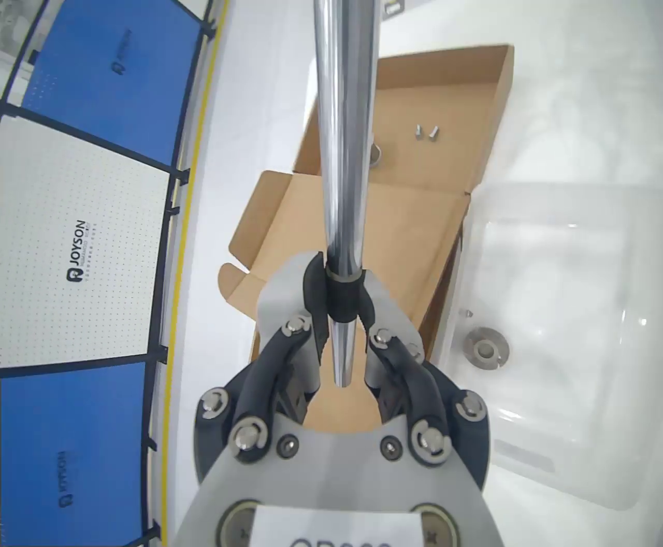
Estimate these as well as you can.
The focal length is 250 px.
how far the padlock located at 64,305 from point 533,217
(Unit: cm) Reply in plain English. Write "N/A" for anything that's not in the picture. N/A
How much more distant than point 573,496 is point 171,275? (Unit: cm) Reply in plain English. The gap is 156.3 cm.
